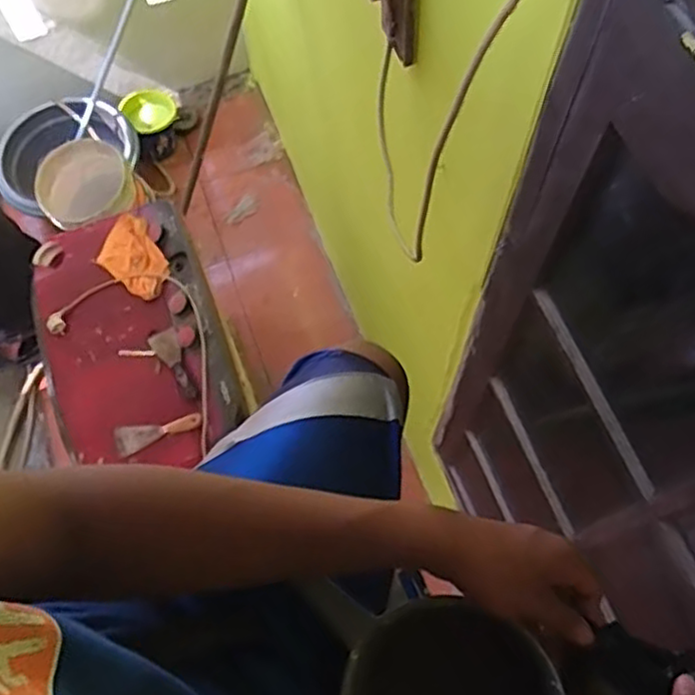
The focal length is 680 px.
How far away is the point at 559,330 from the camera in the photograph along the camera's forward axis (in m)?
0.886

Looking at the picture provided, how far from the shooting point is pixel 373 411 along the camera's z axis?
2.340 feet

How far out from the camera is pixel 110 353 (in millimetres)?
1659

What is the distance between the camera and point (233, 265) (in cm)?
279.3

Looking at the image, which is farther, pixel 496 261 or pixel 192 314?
pixel 192 314

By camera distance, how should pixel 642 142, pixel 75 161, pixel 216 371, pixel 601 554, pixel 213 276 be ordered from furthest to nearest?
pixel 213 276
pixel 75 161
pixel 216 371
pixel 601 554
pixel 642 142

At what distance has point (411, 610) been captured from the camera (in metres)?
0.503

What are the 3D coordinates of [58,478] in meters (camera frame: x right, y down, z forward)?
(-0.176, 0.080, 0.417)

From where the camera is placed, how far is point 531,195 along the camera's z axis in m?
0.828

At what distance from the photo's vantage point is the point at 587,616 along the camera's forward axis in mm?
508

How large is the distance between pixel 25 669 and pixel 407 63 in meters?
0.990

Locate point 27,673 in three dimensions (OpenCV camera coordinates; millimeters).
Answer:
(-127, 129, 270)

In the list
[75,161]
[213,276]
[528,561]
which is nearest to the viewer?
[528,561]

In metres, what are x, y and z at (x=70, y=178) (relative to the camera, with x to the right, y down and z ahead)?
(-0.923, -0.564, 2.276)

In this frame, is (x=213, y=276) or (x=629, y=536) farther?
(x=213, y=276)

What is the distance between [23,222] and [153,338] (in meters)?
1.374

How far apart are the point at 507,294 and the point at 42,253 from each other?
130.1 centimetres

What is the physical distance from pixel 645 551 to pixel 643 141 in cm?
54.7

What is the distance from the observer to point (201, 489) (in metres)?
0.439

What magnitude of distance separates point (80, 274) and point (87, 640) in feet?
5.207

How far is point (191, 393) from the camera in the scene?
1.575 m

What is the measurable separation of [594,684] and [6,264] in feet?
6.607

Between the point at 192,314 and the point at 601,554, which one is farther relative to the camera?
the point at 192,314
